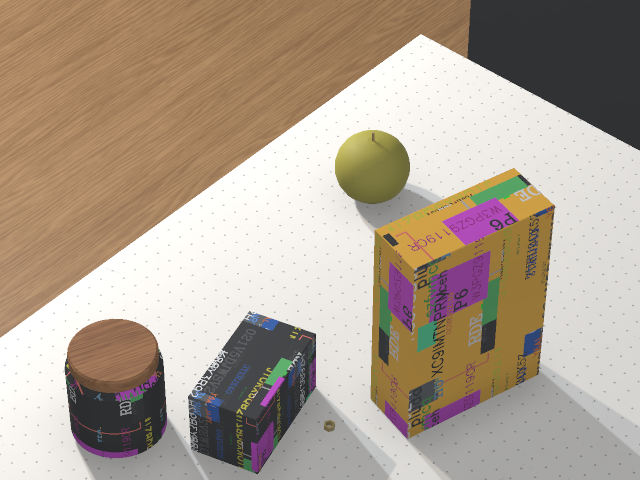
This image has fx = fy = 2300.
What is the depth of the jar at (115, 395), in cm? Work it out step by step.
Physical size ≈ 12.6 cm
Endpoints: (111, 319), (120, 457)
Size in pixels = √((120 - 111)² + (457 - 319)²) = 138 px
Distance from the camera = focal length · physical size / size in pixels = 2300 · 12.6 / 138 = 210.0 cm
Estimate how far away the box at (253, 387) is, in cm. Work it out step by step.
Physical size ≈ 14.0 cm
Endpoints: (209, 455), (294, 327)
Size in pixels = √((294 - 209)² + (455 - 327)²) = 154 px
Distance from the camera = focal length · physical size / size in pixels = 2300 · 14.0 / 154 = 209.1 cm
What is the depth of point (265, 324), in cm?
211.2
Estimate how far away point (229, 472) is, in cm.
207.6
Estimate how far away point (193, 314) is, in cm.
222.4
